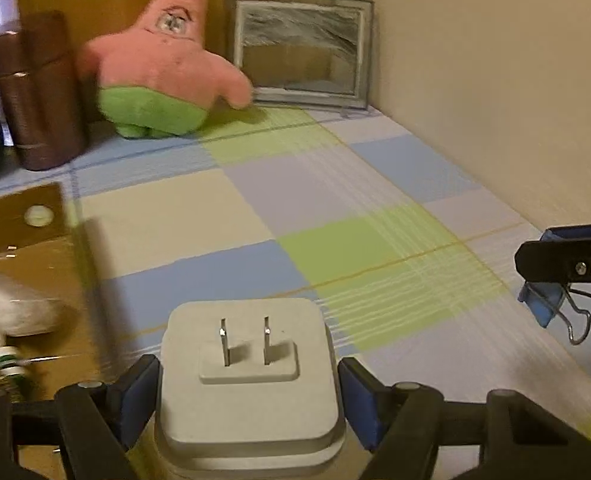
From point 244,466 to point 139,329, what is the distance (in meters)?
0.23

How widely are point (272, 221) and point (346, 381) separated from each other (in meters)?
0.32

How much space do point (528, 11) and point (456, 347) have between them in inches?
14.18

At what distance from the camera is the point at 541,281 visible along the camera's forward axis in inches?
7.07

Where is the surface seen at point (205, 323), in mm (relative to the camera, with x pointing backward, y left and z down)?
(-144, 30, 28)

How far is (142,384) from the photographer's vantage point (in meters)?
0.12

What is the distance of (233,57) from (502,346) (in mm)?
521

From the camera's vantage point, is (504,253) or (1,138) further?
(1,138)

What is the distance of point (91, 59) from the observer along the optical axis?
1.639 ft

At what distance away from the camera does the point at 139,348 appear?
31.1cm

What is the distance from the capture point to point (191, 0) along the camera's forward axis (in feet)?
1.68

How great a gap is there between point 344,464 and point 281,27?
56.9 centimetres

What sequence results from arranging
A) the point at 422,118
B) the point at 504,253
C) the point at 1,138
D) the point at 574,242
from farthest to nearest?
1. the point at 422,118
2. the point at 1,138
3. the point at 504,253
4. the point at 574,242

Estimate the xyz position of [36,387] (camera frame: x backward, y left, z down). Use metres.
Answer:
(-0.267, 0.184, 0.106)

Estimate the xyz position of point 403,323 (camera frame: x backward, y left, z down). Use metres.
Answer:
(-0.348, -0.088, 0.067)

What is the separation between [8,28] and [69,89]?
0.12m

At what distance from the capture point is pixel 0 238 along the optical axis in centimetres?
36.4

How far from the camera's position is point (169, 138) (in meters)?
0.56

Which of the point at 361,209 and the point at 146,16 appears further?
the point at 146,16

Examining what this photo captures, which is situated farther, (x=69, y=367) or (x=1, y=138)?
(x=1, y=138)

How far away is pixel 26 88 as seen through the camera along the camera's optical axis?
434 millimetres

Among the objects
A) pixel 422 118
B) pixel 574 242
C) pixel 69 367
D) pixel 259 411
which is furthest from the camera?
pixel 422 118

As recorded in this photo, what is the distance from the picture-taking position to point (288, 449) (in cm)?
11.8
